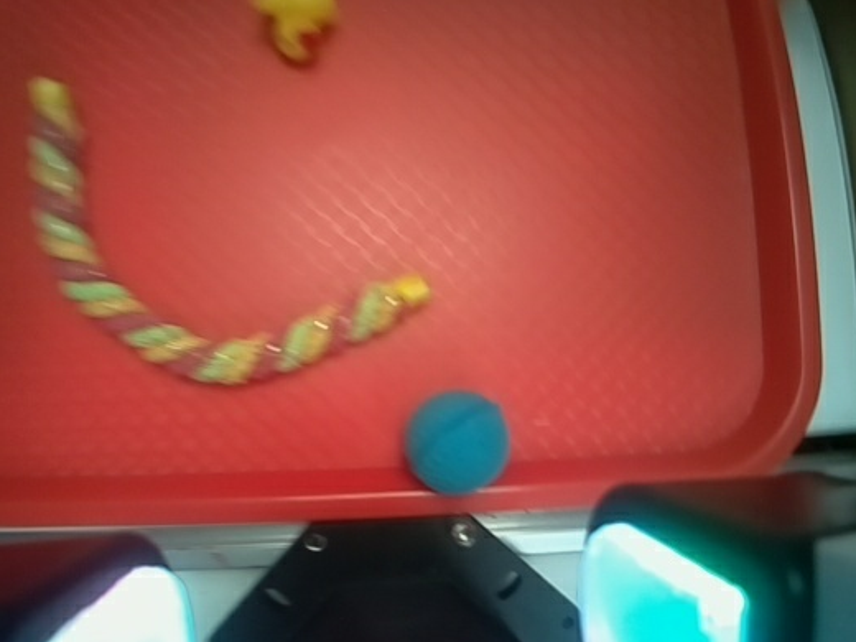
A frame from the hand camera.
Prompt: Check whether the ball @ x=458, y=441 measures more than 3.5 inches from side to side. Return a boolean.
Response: false

